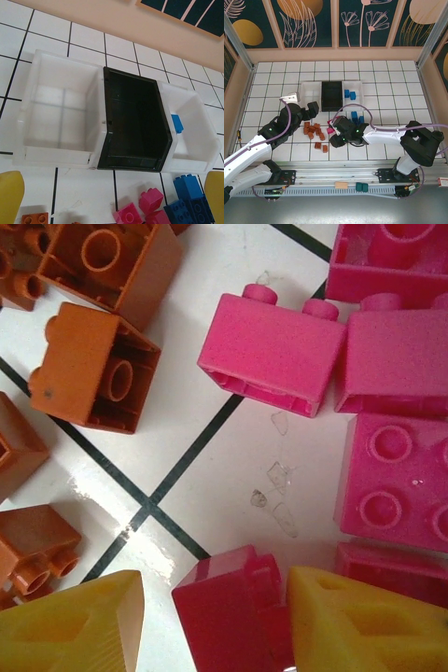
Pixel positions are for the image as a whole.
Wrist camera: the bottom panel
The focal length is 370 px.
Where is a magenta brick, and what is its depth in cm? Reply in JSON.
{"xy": [228, 611], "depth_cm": 8.9}
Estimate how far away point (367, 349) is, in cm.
8.3
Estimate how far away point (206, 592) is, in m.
0.090
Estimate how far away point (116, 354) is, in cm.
12.2
